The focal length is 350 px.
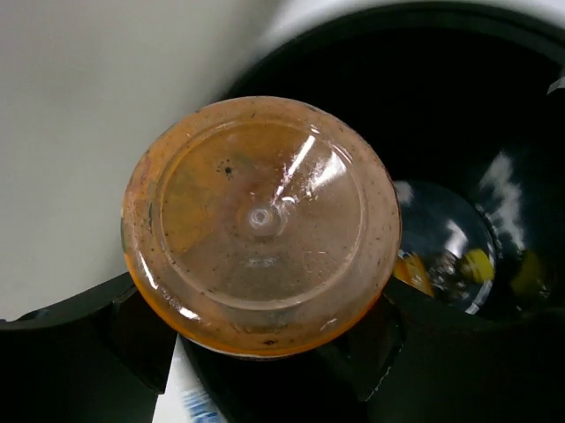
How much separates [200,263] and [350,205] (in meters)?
0.038

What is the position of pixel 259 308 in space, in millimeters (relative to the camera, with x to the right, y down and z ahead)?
(-4, 21, 77)

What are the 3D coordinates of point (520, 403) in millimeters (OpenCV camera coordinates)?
(30, 23, 41)

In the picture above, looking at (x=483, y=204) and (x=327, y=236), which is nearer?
(x=327, y=236)

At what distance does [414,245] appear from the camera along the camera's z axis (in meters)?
0.377

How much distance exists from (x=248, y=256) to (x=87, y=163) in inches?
17.10

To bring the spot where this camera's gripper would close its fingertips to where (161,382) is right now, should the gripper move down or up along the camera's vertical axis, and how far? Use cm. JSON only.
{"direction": "down", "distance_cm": 3.9}

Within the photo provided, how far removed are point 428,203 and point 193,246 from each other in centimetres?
35.1

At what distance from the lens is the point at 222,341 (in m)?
0.076

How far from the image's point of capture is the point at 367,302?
8.0cm

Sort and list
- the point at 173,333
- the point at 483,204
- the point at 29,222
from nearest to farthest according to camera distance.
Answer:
the point at 173,333 < the point at 483,204 < the point at 29,222

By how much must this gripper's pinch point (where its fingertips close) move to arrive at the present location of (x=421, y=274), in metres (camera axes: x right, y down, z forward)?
(0.149, 0.042, 0.190)

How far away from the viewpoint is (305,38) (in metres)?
0.186

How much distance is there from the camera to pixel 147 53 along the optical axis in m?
0.430

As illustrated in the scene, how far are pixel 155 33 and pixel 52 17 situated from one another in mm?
118

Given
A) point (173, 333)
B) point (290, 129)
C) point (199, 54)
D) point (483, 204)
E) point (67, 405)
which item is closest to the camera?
point (67, 405)

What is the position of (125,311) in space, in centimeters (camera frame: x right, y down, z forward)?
(-3.8, 2.5, 8.8)

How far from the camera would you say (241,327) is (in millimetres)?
76

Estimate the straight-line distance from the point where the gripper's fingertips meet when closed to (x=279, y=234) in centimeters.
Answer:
6.6

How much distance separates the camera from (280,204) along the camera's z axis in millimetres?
88

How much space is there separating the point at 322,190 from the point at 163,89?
0.454m

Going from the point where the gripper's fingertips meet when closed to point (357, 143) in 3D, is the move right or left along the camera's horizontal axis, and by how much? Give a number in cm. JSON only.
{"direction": "right", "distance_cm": 2.6}

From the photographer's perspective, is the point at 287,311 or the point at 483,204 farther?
the point at 483,204

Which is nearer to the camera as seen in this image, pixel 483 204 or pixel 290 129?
pixel 290 129

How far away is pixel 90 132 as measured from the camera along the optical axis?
16.64 inches

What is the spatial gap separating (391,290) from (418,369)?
32 mm

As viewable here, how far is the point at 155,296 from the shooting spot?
0.262ft
